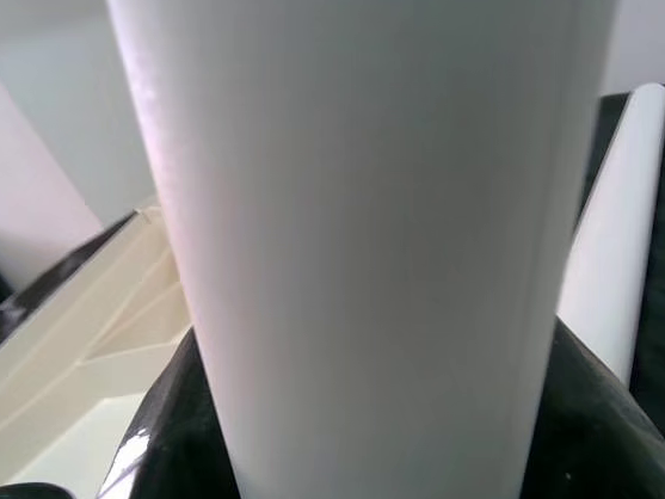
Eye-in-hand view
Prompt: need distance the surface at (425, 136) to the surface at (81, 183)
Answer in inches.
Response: Close to 38.0 in.

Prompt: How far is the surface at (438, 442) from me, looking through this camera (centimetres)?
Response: That's 5.4 cm.

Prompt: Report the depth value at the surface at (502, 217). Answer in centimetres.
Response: Its depth is about 4.9 cm.

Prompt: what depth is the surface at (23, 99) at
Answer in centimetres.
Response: It's about 81.2 cm away.

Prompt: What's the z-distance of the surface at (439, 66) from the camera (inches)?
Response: About 1.6 in from the camera.

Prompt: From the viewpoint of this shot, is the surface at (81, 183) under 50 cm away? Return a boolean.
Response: False

